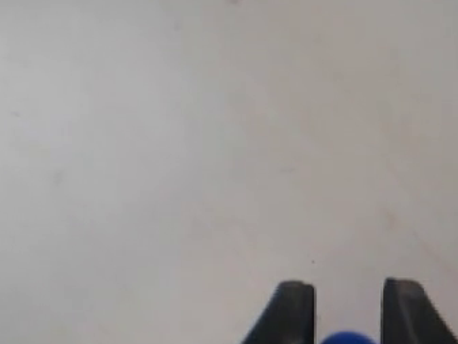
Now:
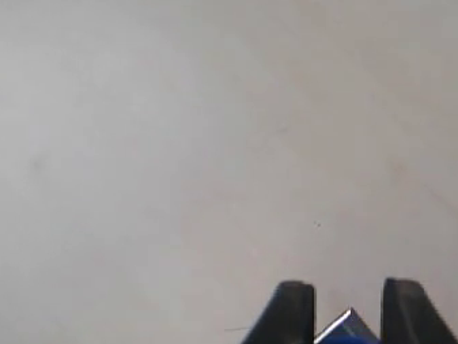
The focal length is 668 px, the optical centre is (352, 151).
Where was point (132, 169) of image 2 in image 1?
[145, 189]
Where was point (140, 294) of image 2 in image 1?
[141, 308]
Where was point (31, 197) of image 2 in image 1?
[48, 206]
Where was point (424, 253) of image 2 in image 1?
hidden
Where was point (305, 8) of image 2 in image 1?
[320, 57]
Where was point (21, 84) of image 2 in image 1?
[49, 99]
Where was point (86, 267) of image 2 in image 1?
[92, 277]
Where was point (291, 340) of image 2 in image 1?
on the gripper
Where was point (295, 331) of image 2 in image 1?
on the gripper
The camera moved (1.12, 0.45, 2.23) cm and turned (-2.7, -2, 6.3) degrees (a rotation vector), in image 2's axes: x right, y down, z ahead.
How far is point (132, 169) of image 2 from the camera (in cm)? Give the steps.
In image 1: (145, 189)
Lens distortion: small
Without the rotation = (145, 189) rotated by (2.7, 2, -6.3) degrees = (174, 178)
Shift in x = 174 - 132 = 42 px
Pixels from centre = 174 - 352 = -178 px
Depth = (focal length * move right - pixels from centre * move ahead) / shift = (668 * 1.12 - (-178) * 2.23) / 42 = (748.16 - (-396.94)) / 42 = 1145.1 / 42 = 27.3 cm
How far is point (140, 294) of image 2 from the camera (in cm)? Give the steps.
In image 1: (141, 308)
Lens distortion: small
Without the rotation = (141, 308) rotated by (2.7, 2, -6.3) degrees = (185, 294)
Shift in x = 185 - 140 = 45 px
Pixels from centre = 185 - 352 = -167 px
Depth = (focal length * move right - pixels from centre * move ahead) / shift = (668 * 1.12 - (-167) * 2.23) / 45 = (748.16 - (-372.41)) / 45 = 1120.57 / 45 = 24.9 cm
